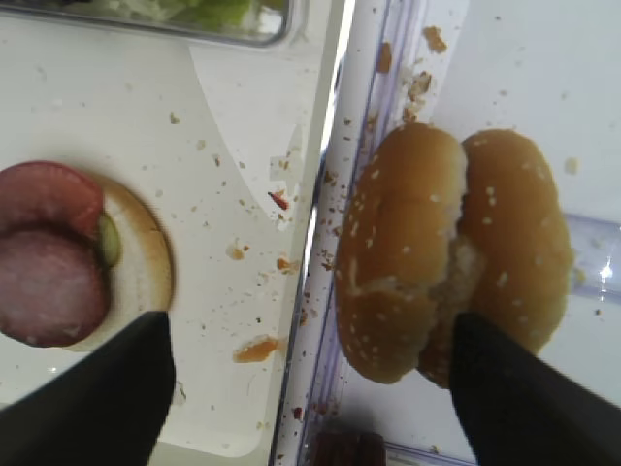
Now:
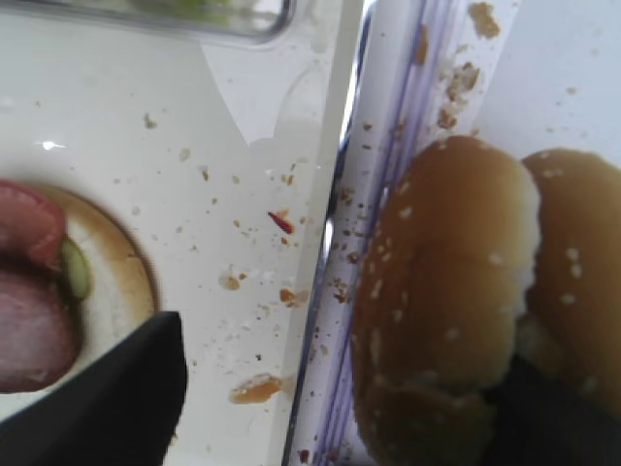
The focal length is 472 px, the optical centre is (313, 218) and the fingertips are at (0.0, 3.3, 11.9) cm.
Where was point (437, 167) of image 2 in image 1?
[396, 142]
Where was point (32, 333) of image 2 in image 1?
[71, 290]
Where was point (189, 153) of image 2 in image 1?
[204, 144]
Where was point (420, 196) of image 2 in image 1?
[384, 162]
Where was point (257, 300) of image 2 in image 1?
[258, 269]
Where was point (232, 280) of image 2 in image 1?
[237, 251]
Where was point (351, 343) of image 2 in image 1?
[336, 286]
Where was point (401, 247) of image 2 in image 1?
[371, 197]
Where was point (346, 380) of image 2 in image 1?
[333, 339]
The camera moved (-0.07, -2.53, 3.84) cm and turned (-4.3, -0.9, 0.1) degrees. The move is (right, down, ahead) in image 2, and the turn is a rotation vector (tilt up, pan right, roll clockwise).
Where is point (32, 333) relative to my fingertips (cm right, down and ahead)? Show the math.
In image 1: (71, 290)
Lens distortion: small
Without the rotation = (71, 290) rotated by (4.3, 0.9, -0.1) degrees = (82, 254)
Shift in y = 254 − 333 = -79 px
Pixels from centre = 254 − 218 = 36 px
Depth = (focal length × move down − pixels from centre × move ahead) / shift = (472 × (-2.53) − 36 × 3.84) / (-79) = (-1194.16 − 138.24) / (-79) = -1332.4 / (-79) = 16.9 cm
Right of the camera = (x − centre x) × depth / focal length = (32 − 313) × 16.9 / 472 = -10.1 cm
Down from the camera = (y − centre y) × depth / focal length = (333 − 218) × 16.9 / 472 = 4.1 cm
From the fingertips = (right, down, depth) − fingertips = (-10.1, 4.1, 16.9) − (0.0, 3.3, 11.9) = (-10.1, 0.8, 5.0) cm
Between the fingers? no
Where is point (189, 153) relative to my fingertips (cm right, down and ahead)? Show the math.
In image 1: (204, 144)
Lens distortion: small
Without the rotation = (204, 144) rotated by (4.3, 0.9, -0.1) degrees = (210, 108)
Shift in y = 108 − 153 = -45 px
Pixels from centre = 108 − 218 = -110 px
Depth = (focal length × move down − pixels from centre × move ahead) / shift = (472 × (-2.53) − (-110) × 3.84) / (-45) = (-1194.16 − (-422.4)) / (-45) = -771.76 / (-45) = 17.2 cm
Right of the camera = (x − centre x) × depth / focal length = (189 − 313) × 17.2 / 472 = -4.5 cm
Down from the camera = (y − centre y) × depth / focal length = (153 − 218) × 17.2 / 472 = -2.4 cm
From the fingertips = (right, down, depth) − fingertips = (-4.5, -2.4, 17.2) − (0.0, 3.3, 11.9) = (-4.5, -5.7, 5.3) cm
Between the fingers? no
